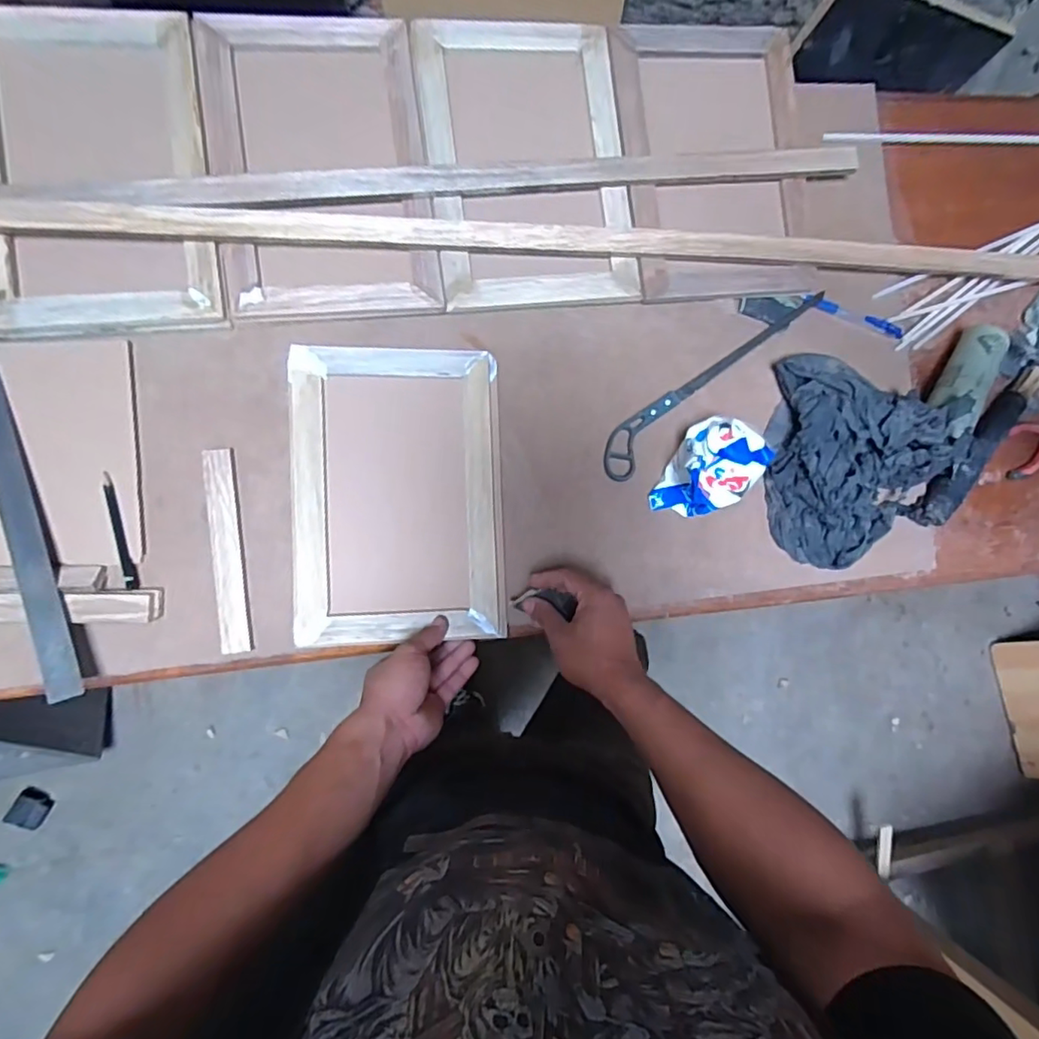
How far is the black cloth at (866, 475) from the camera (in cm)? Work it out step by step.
Edges: (828, 356), (828, 569)
Actual span across the view ≈ 23.6 cm
Span in pixels = 569 - 356 = 213 px
Focal length ≈ 580 px
Depth = focal length * actual span / span in pixels = 580 * 23.6 / 213 = 64.3 cm
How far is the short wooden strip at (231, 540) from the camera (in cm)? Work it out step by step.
Edges: (215, 449), (239, 657)
Actual span across the view ≈ 20.3 cm
Span in pixels = sqrt((239 - 215)^2 + (657 - 449)^2) = 209 px
Depth = focal length * actual span / span in pixels = 580 * 20.3 / 209 = 56.3 cm
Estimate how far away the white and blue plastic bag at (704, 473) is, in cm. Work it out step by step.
Edges: (742, 421), (684, 517)
Actual span across the view ≈ 11.8 cm
Span in pixels = sqrt((742 - 684)^2 + (517 - 421)^2) = 112 px
Depth = focal length * actual span / span in pixels = 580 * 11.8 / 112 = 61.1 cm
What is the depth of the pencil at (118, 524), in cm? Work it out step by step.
Edges: (106, 473), (134, 590)
Actual span across the view ≈ 11.4 cm
Span in pixels = sqrt((134 - 106)^2 + (590 - 473)^2) = 120 px
Depth = focal length * actual span / span in pixels = 580 * 11.4 / 120 = 55.1 cm
